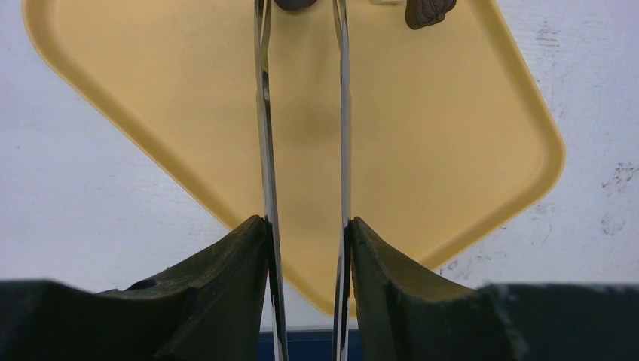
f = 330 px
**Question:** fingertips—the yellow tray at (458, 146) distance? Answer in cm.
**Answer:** 14.4 cm

